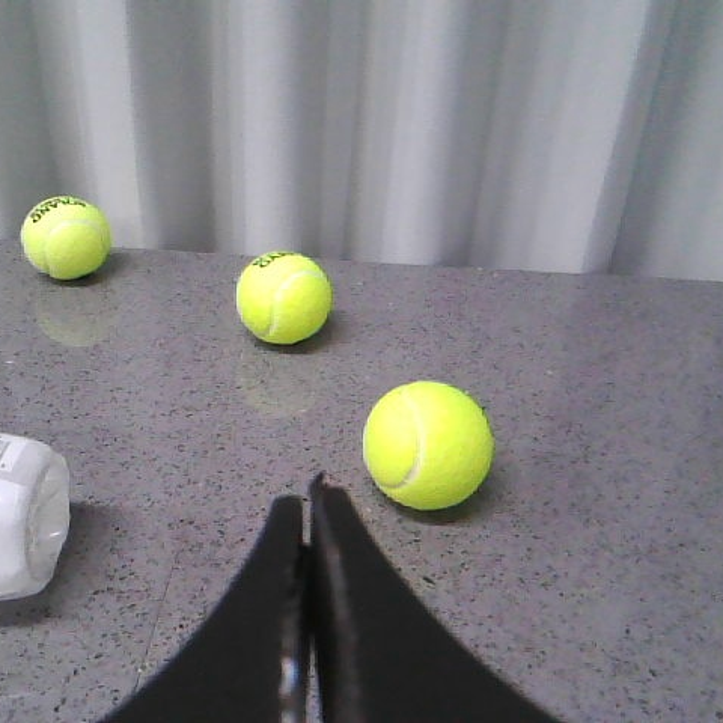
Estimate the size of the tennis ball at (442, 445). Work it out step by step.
Real size ≈ 6.6 cm
Opposite edges: (363, 445), (493, 445)
Size in the image = 493 - 363 = 130 px
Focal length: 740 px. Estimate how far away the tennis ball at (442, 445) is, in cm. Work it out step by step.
Depth = focal length * real size / size in the image = 740 * 6.6 / 130 = 37.6 cm
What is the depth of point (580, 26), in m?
0.576
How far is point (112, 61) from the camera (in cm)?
59.6
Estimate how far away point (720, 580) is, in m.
0.362
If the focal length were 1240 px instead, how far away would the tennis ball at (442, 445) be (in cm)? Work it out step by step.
Depth = focal length * real size / size in the image = 1240 * 6.6 / 130 = 63.0 cm
